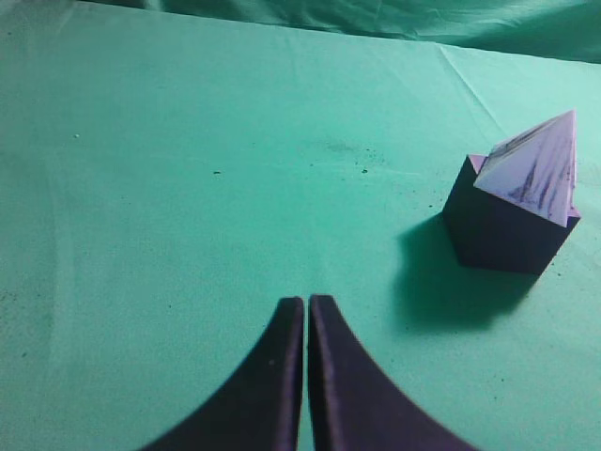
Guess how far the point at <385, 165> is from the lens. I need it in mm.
402 mm

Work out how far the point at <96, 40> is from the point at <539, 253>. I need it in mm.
476 mm

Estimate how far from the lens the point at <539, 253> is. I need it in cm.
30.7 cm

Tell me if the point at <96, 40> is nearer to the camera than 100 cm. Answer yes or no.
yes

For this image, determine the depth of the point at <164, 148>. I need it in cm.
37.3 cm

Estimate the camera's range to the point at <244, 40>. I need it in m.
0.564 m

